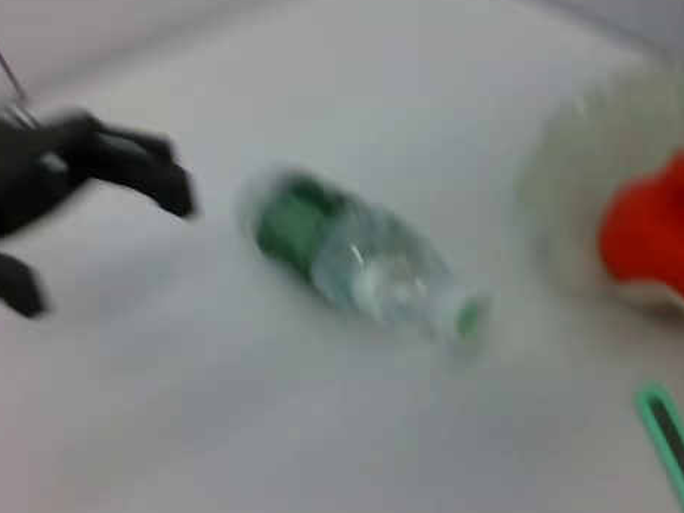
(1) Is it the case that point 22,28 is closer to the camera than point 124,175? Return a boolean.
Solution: False
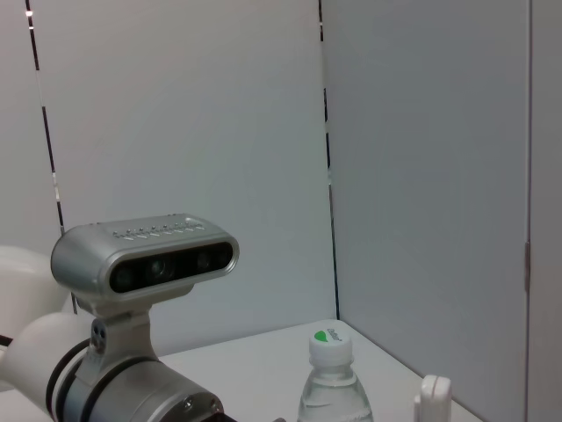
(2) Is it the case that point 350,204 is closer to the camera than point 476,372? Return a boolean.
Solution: False
